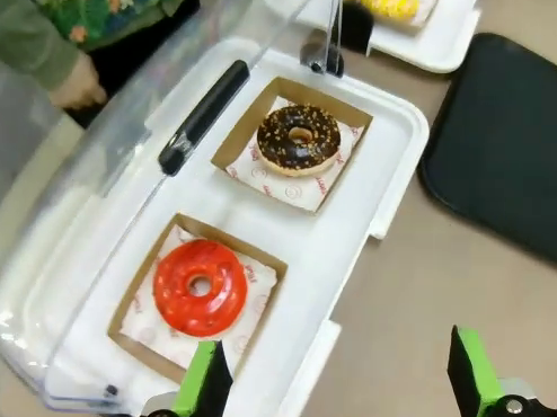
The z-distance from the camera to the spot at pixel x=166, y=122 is 0.257 m.
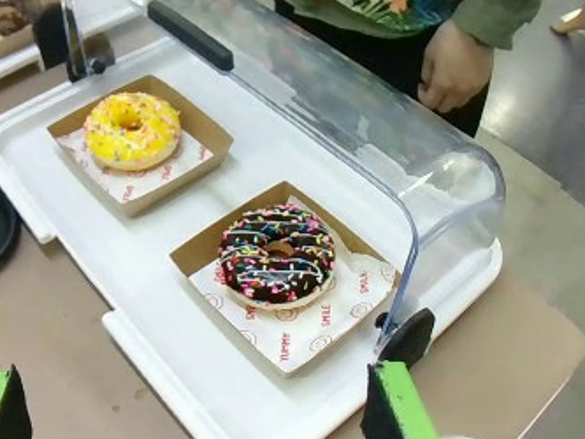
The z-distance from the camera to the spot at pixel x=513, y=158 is 1.875 m.
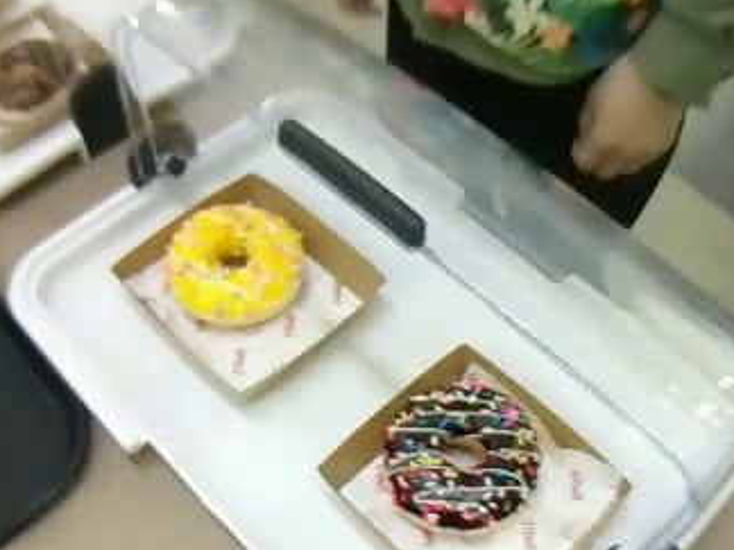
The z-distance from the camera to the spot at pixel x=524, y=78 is 0.774 m.
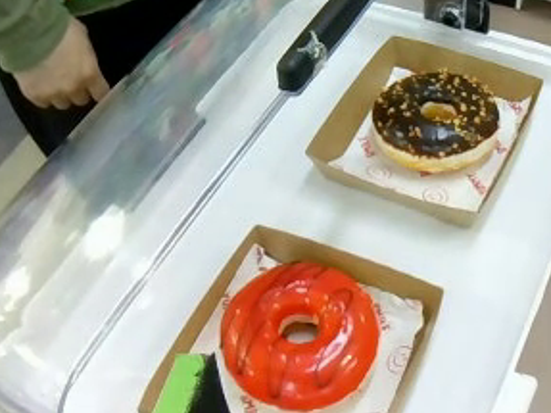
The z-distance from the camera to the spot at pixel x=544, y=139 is 0.493 m.
